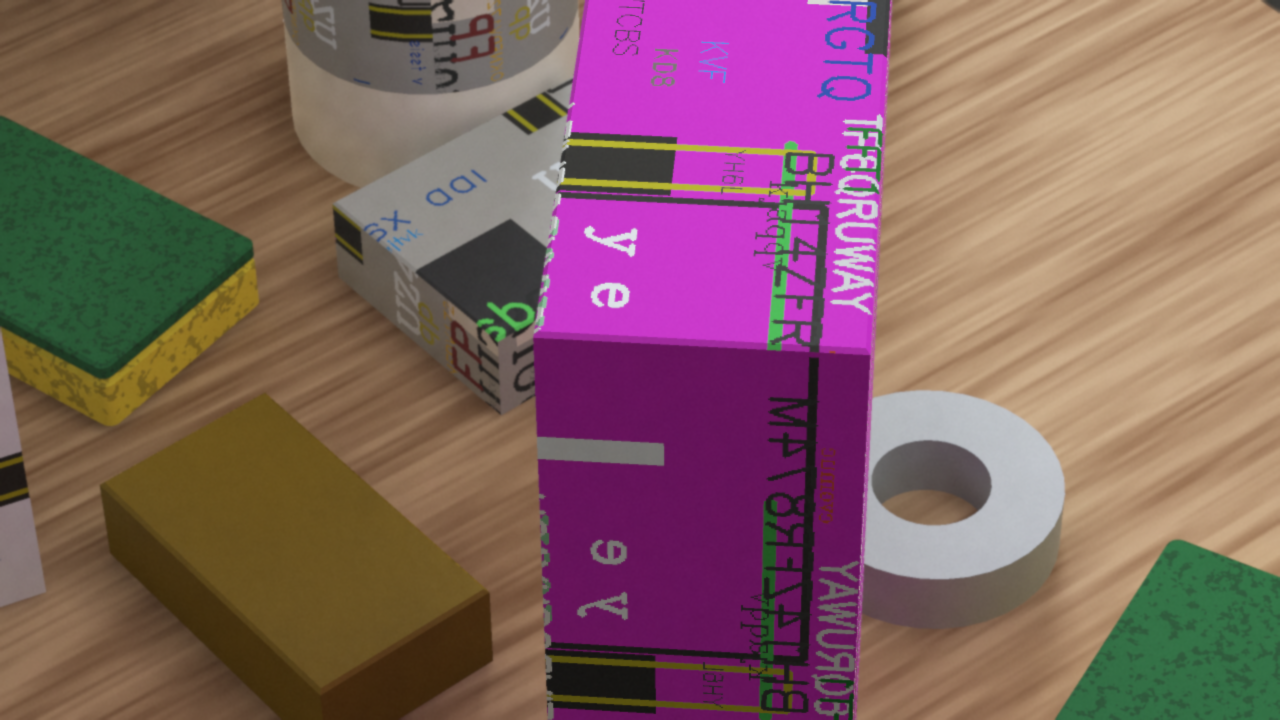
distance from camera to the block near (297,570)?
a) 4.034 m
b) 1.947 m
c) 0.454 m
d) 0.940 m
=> d) 0.940 m
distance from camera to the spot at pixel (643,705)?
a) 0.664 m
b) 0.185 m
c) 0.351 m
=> a) 0.664 m
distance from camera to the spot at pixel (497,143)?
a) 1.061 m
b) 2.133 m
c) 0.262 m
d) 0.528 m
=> a) 1.061 m
